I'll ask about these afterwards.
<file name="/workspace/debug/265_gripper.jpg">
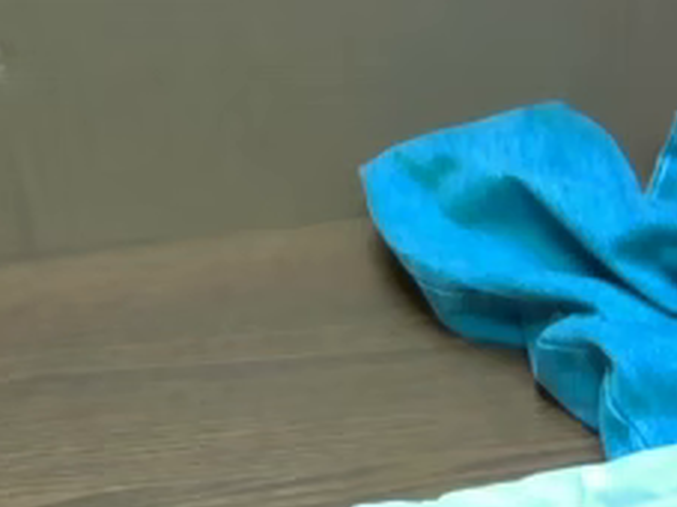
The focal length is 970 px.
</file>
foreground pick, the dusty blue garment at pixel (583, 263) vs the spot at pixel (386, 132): the dusty blue garment at pixel (583, 263)
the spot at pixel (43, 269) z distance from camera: 60 cm
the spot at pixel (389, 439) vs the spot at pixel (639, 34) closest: the spot at pixel (389, 439)
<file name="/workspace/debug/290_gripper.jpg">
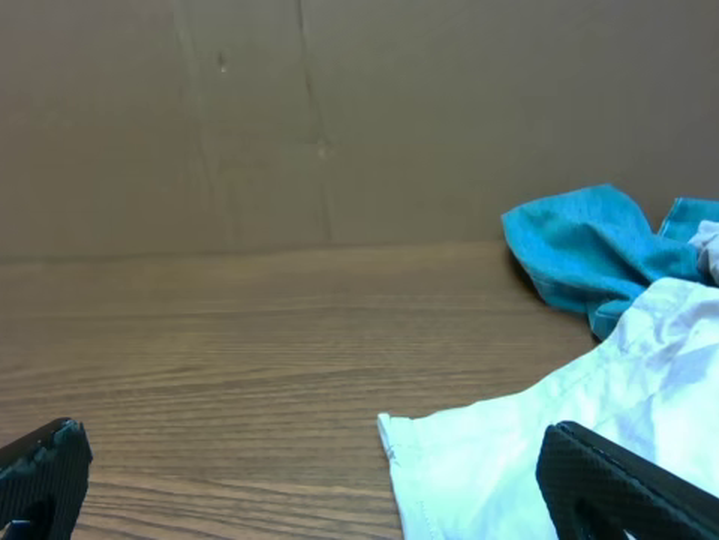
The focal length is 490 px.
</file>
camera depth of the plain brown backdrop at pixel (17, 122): 60 cm
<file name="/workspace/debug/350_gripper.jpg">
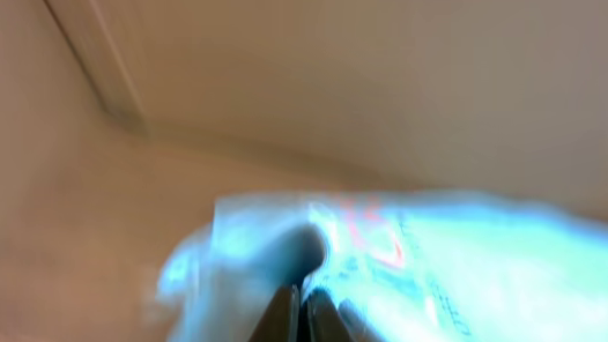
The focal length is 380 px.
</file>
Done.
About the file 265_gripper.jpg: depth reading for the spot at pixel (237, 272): 58 cm
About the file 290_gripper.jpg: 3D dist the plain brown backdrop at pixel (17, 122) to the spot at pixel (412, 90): 52 cm
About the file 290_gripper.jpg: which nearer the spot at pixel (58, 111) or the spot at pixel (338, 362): the spot at pixel (338, 362)
